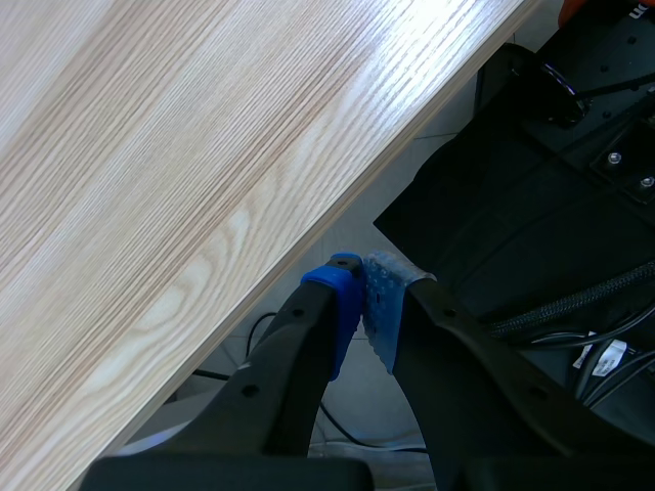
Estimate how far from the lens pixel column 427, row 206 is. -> About 39.1 cm
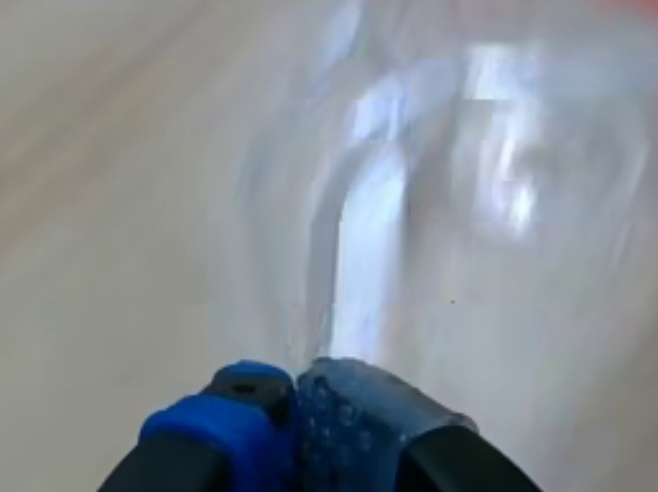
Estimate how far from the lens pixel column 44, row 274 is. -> About 29.1 cm
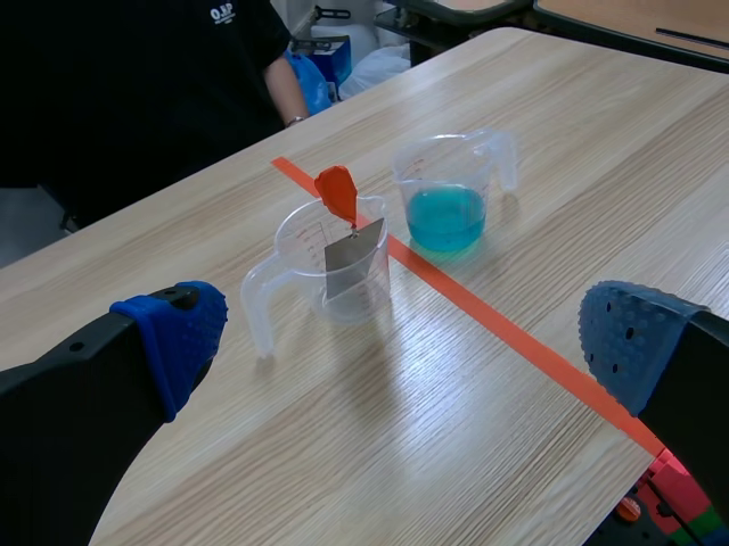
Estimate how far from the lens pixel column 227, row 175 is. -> About 61.1 cm
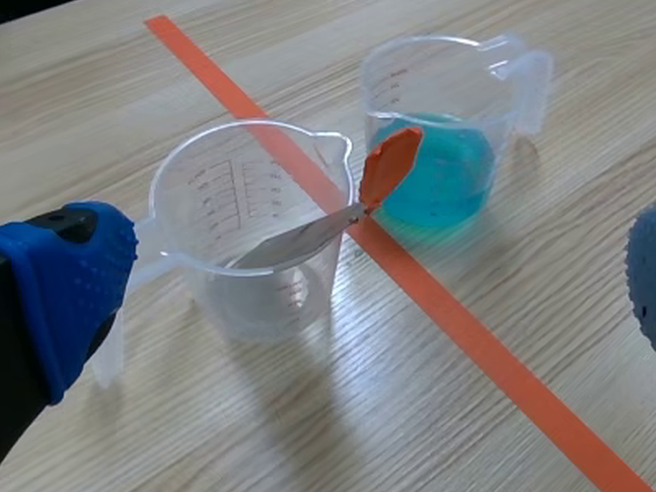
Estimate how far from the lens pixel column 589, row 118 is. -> About 46.8 cm
